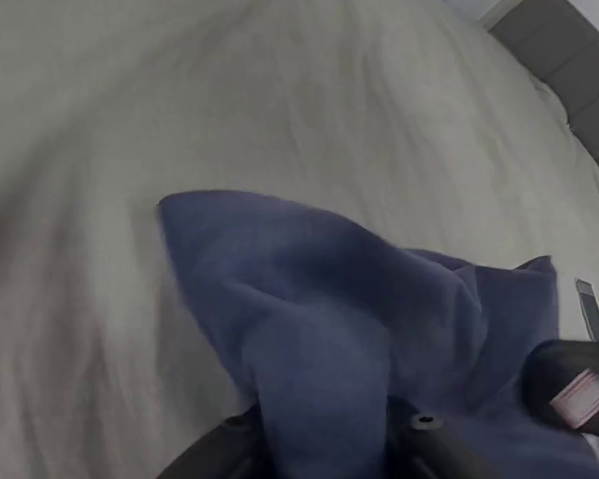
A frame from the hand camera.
Operator: Estimate the camera's range to the spot at pixel (x=556, y=157).
(A) 0.67 m
(B) 0.32 m
(C) 1.42 m
(D) 3.01 m
Robot: (A) 0.67 m
Operator: Depth reading at the spot at pixel (x=477, y=119)?
(A) 0.76 m
(B) 0.46 m
(C) 1.24 m
Robot: (B) 0.46 m
Operator: The spot at pixel (x=547, y=116) is how far from the camera?
(A) 0.41 m
(B) 0.82 m
(C) 1.63 m
Robot: (B) 0.82 m
Operator: What's the depth to the spot at pixel (x=272, y=53)?
(A) 0.44 m
(B) 0.14 m
(C) 0.76 m
(D) 0.25 m
Robot: (D) 0.25 m
Operator: How far is the spot at pixel (x=64, y=419) to the spot at pixel (x=477, y=119)?
(A) 0.51 m
(B) 0.17 m
(C) 0.89 m
(D) 0.29 m
Robot: (A) 0.51 m
Operator: What's the distance to the spot at pixel (x=64, y=419) from the camera position?
(A) 0.10 m
(B) 0.05 m
(C) 0.21 m
Robot: (A) 0.10 m
Operator: What is the distance between the camera and the spot at pixel (x=530, y=80)?
(A) 4.37 m
(B) 0.94 m
(C) 2.02 m
Robot: (B) 0.94 m
Operator: what's the real distance the spot at pixel (x=547, y=116) to the spot at pixel (x=556, y=157)
(A) 1.56 m
(B) 0.81 m
(C) 0.43 m
(D) 0.22 m
Robot: (D) 0.22 m
